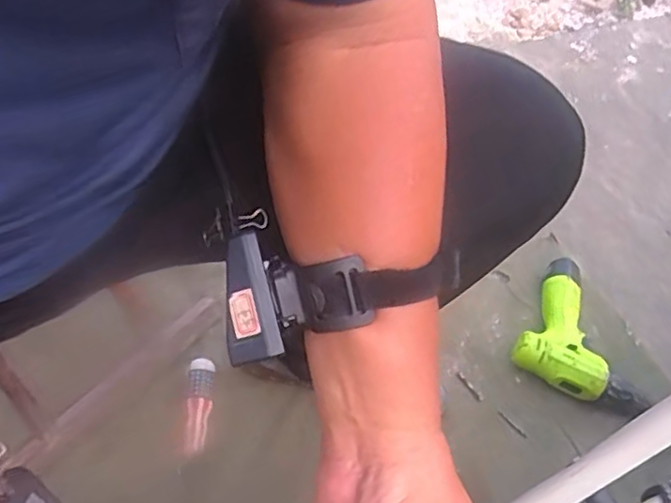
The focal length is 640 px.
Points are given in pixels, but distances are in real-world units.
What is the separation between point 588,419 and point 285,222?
61.2 centimetres

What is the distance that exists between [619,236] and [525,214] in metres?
0.646

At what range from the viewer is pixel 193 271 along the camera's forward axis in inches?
32.05

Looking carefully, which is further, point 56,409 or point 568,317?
point 568,317

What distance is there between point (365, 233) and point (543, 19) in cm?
127.6

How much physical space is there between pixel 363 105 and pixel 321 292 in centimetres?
9.3

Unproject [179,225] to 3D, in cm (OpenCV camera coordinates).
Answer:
(-10.5, -1.7, 43.0)

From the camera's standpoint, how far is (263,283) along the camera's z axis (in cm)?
33.7

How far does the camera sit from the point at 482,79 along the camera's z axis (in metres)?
0.441

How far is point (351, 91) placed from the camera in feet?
1.002

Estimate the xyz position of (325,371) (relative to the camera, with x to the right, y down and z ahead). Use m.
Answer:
(-0.005, 0.063, 0.335)

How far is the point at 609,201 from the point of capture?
105.9 cm

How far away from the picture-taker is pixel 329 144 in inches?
12.34

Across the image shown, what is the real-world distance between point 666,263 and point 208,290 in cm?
69.7

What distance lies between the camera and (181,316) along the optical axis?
0.775 metres

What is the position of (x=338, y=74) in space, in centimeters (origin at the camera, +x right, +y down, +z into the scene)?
(0.2, -8.5, 30.5)

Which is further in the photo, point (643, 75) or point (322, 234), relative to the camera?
point (643, 75)

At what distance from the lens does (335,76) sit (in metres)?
0.305

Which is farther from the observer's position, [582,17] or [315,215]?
[582,17]

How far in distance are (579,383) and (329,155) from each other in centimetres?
60.6

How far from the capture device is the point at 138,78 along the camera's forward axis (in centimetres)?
24.3

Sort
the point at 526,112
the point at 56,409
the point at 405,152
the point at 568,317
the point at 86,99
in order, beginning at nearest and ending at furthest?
the point at 86,99 < the point at 405,152 < the point at 526,112 < the point at 56,409 < the point at 568,317

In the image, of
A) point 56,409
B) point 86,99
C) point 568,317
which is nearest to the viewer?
point 86,99
